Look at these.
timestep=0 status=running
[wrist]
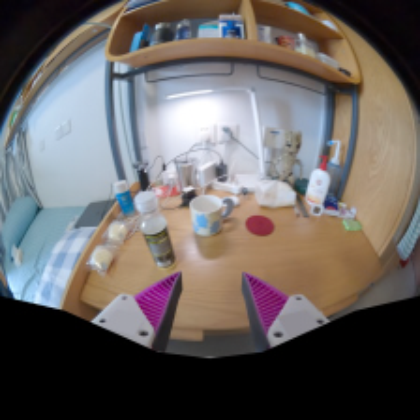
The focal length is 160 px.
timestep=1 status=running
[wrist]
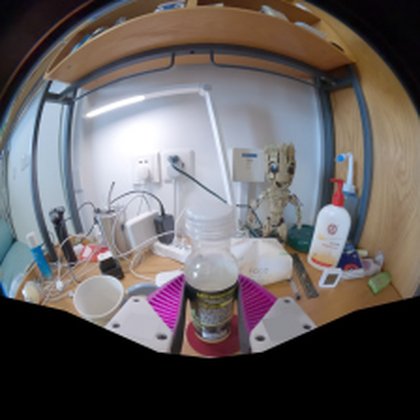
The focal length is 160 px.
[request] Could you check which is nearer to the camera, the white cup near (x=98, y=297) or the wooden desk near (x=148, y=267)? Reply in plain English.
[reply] The white cup, I think.
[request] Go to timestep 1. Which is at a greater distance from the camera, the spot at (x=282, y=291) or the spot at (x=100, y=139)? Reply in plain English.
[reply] The spot at (x=100, y=139) is the more distant one.
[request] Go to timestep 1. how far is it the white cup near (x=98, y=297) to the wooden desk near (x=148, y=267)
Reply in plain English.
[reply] I get 16.6 cm.
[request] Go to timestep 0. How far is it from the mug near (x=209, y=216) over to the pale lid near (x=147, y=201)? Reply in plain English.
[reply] ~18.6 cm
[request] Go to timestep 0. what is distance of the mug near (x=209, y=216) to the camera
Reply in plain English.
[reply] 40.1 cm, roughly.
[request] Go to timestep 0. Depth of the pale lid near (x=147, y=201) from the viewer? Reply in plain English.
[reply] About 24.5 cm.
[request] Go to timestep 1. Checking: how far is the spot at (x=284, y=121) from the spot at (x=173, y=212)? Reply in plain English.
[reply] Around 43.6 cm.
